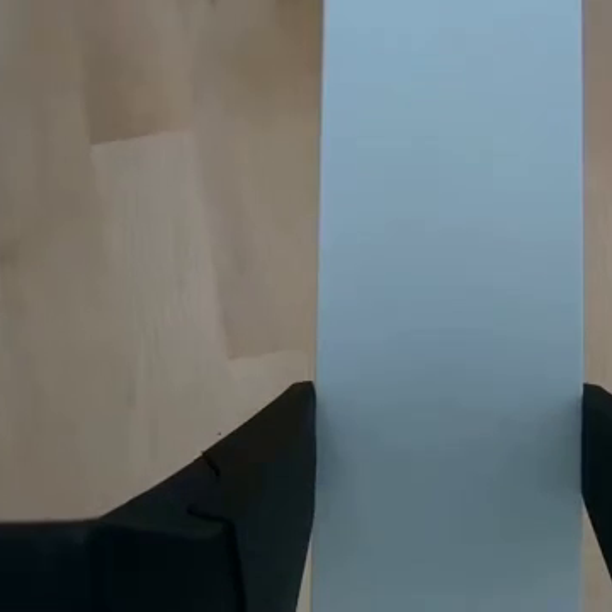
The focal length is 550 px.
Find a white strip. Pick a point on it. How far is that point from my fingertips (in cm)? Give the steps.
Where the fingertips would meet: at (442, 402), depth ≈ 10.9 cm
White strip: at (449, 371), depth ≈ 10.4 cm
Forward = object depth - fingertip depth = 10.4 - 10.9 = -0.5 cm
Right of the fingertips ≈ 0.1 cm
Down from the fingertips ≈ -0.7 cm
Distance = √(forward² + right² + down²) = √((-0.5)² + 0.1² + (-0.7)²) = 0.9 cm
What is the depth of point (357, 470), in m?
0.102
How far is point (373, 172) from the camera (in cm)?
10.5
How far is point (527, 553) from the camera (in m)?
0.103
